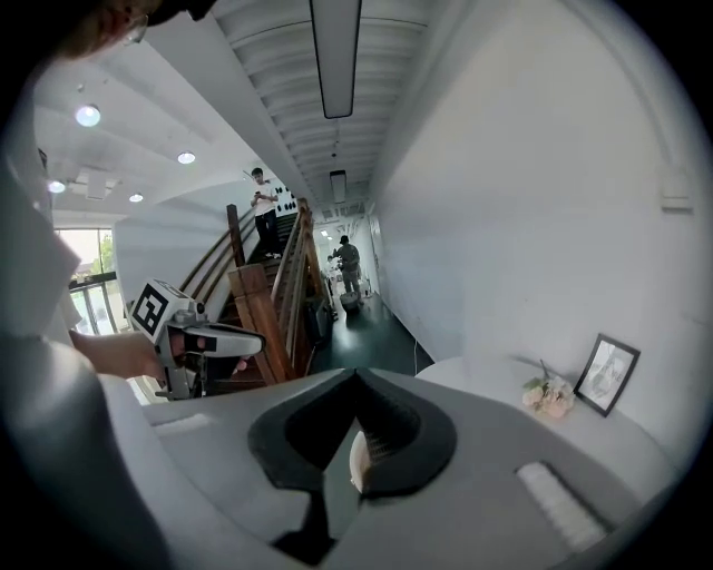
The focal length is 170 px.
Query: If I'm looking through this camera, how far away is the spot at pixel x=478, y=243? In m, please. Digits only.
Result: 0.766
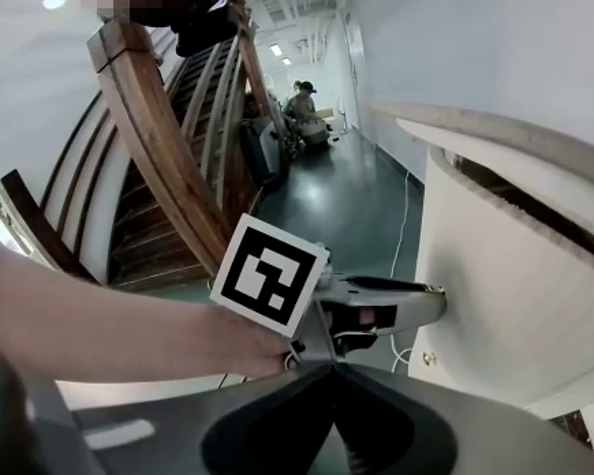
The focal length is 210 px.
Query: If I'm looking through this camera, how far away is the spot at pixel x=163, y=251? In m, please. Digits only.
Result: 1.479
